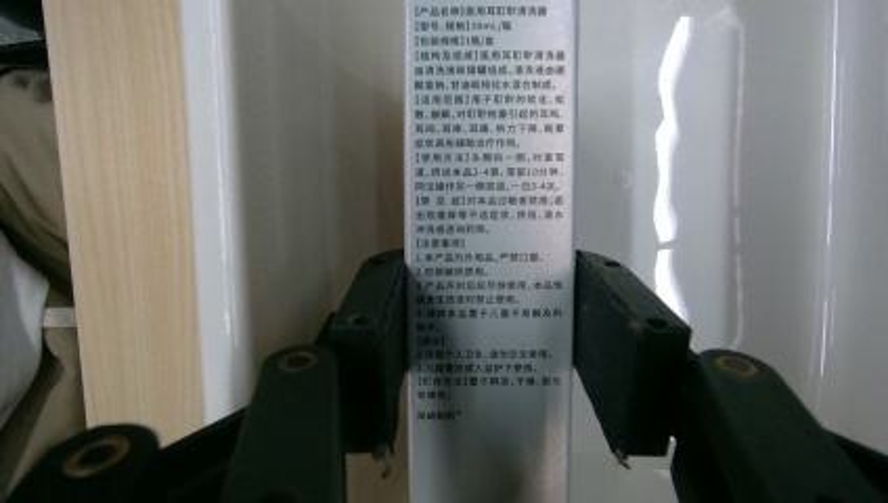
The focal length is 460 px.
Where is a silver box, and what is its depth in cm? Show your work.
Position in the image: (489, 158)
Endpoints: (405, 251), (572, 251)
Apparent size = 572 − 405 = 167 px
Physical size ≈ 3.2 cm
Distance = focal length × physical size ÷ apparent size = 460 × 3.2 ÷ 167 = 8.8 cm
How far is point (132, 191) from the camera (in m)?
0.20
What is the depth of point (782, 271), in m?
0.18
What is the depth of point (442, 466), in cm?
8.9
